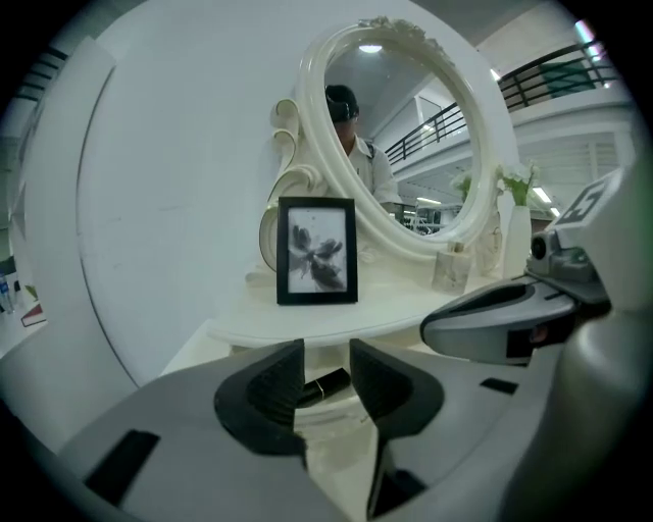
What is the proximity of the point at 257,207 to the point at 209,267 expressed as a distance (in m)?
0.170

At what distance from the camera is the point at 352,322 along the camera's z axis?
0.177 metres

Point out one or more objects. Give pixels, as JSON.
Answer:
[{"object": "black tube", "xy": [327, 385]}]

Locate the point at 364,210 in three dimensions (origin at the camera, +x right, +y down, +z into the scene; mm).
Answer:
(64, -88, 247)

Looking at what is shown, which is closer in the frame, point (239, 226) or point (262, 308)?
point (262, 308)

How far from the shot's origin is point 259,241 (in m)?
0.240

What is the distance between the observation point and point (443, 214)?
3731 millimetres

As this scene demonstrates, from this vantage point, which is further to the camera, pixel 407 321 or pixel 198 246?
pixel 198 246

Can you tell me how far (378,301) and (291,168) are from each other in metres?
0.253

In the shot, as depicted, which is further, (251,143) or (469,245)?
(469,245)

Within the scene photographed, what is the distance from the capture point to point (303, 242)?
21.9 cm

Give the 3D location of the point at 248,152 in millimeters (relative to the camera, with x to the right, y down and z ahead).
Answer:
(-142, -200, 226)

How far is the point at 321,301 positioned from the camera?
0.215 metres

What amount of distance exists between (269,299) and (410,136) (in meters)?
5.353

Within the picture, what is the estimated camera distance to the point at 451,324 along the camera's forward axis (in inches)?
3.40

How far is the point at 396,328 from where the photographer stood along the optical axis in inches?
6.82

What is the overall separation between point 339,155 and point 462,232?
1.079ft

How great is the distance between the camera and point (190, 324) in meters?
0.300
